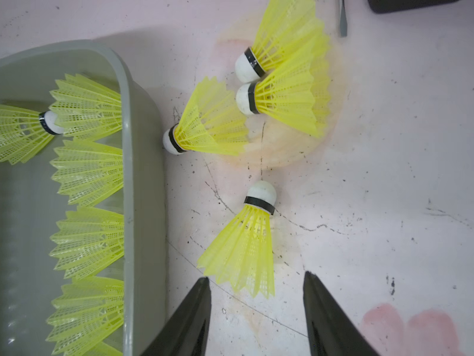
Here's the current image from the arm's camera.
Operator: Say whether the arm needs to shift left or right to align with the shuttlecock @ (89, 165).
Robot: Left.
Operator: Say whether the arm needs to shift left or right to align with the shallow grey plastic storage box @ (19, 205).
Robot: Left.
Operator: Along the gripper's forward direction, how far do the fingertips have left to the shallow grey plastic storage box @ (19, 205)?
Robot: 14.8cm.
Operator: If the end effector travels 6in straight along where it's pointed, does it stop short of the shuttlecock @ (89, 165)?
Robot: No.
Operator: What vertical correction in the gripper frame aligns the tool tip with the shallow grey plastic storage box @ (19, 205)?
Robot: 6.1cm down.
